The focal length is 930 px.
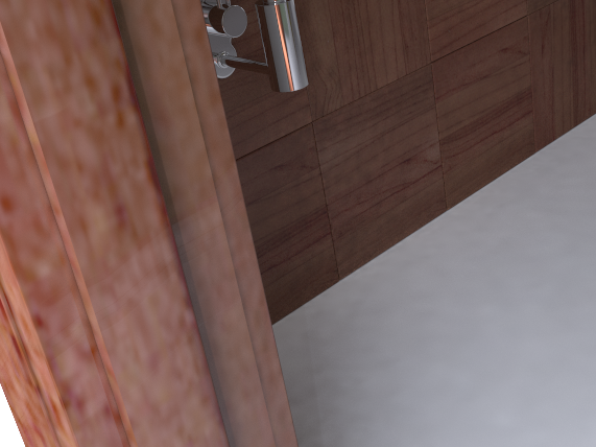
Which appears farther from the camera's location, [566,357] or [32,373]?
[566,357]

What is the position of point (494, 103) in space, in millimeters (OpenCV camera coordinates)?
(409, -249, 1910)

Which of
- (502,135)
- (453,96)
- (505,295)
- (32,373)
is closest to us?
(32,373)

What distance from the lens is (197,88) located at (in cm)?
58

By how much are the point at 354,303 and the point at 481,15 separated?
637 millimetres

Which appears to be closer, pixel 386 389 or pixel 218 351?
pixel 218 351

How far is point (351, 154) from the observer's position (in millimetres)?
1654

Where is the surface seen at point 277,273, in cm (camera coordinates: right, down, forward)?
(-4, 9, 160)

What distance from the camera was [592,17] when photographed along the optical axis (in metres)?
2.09

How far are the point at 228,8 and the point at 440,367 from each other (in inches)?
24.7

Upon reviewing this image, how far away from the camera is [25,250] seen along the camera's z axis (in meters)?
0.50

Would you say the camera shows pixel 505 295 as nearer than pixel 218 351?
No

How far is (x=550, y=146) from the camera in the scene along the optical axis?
2081mm

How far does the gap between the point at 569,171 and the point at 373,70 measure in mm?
569

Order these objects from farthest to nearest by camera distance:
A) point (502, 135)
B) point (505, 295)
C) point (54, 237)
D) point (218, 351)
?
point (502, 135) > point (505, 295) > point (218, 351) > point (54, 237)

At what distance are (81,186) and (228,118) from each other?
954 mm

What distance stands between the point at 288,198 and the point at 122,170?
1.06 metres

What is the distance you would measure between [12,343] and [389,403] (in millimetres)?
909

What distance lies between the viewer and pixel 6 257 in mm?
496

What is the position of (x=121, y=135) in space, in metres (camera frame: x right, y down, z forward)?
(-0.10, -0.05, 0.51)

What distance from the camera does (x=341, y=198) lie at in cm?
166

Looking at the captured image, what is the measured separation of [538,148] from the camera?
6.77 ft

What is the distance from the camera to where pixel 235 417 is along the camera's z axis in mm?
661
